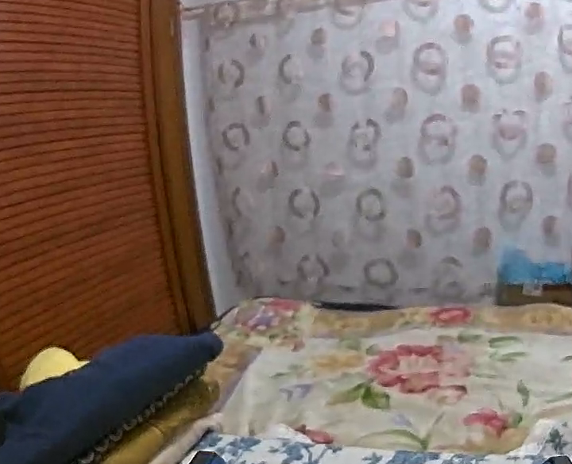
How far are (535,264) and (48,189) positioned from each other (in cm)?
180.9

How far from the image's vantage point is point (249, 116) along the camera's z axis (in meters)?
2.33

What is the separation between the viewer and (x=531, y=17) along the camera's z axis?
1.75 metres

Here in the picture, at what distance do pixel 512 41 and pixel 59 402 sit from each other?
6.756 feet

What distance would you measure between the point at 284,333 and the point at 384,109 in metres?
1.14

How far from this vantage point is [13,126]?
0.97m

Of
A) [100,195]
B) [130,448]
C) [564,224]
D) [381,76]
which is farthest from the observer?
[381,76]

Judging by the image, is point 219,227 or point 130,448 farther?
point 219,227

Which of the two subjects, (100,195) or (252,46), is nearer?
(100,195)

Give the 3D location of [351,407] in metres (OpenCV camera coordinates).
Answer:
(0.135, 0.373, 0.992)

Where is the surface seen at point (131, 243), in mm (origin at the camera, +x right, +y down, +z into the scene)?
(-433, 17, 1327)

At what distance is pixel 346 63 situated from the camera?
210.7 centimetres

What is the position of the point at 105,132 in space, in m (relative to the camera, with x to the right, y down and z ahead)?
(-0.492, -0.281, 1.252)

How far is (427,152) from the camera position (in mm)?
2041

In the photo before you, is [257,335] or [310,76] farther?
[310,76]

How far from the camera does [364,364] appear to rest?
1.21 m

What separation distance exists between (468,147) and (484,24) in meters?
0.56

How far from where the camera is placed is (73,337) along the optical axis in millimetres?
1092

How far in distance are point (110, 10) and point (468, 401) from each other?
1.38m

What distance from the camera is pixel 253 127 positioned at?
2.33 metres

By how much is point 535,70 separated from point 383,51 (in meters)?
0.65

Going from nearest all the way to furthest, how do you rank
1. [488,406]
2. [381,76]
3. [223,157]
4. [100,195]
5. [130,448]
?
[130,448] → [488,406] → [100,195] → [381,76] → [223,157]

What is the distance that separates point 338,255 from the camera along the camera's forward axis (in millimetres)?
2275
